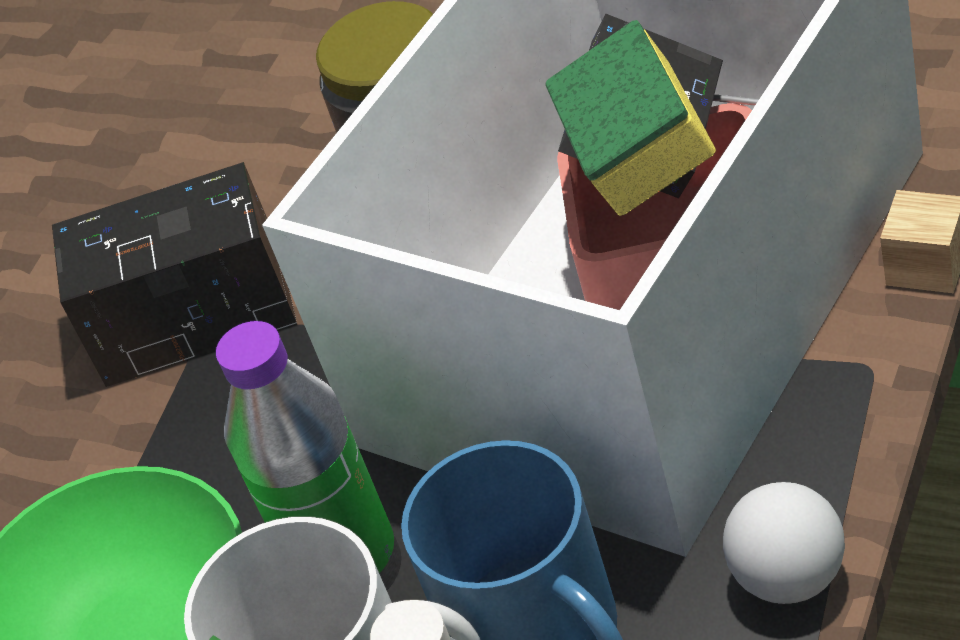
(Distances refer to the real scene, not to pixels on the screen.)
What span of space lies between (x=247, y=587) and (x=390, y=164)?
0.773ft

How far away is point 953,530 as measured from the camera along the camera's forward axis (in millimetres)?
1887

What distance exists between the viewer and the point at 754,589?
0.958 m

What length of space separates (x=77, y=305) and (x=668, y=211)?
1.099ft

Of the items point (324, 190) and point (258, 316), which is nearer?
point (324, 190)

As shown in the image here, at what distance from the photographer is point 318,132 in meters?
1.300

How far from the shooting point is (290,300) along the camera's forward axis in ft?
3.903

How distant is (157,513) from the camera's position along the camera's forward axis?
1.077 metres

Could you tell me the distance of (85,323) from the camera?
1148mm

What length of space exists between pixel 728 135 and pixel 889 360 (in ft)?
0.547

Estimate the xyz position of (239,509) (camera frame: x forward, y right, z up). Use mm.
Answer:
(1099, -128, -101)

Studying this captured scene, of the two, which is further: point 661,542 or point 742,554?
point 661,542

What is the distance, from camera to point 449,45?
108.1cm

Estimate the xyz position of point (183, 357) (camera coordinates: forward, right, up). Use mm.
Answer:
(1182, -170, -21)

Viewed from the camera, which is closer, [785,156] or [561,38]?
[785,156]

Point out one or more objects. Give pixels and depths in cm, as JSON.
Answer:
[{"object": "sponge", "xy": [628, 118], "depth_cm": 100.8}, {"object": "bottle", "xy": [298, 443], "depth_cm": 95.0}]

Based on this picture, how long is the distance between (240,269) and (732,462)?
0.299m

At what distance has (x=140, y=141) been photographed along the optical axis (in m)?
1.335
